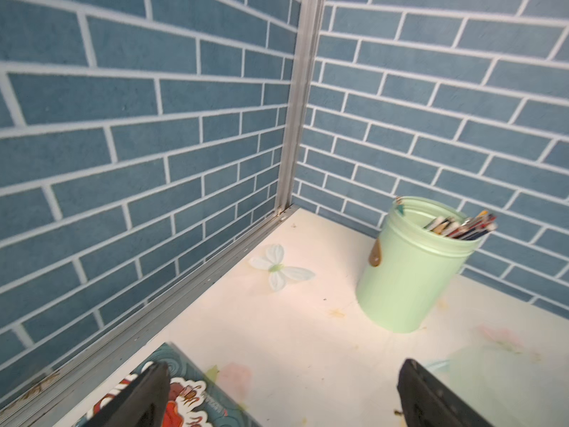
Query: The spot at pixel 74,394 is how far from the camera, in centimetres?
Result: 23.4
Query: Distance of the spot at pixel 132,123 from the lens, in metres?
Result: 0.282
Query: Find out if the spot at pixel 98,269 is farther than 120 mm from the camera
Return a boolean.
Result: True
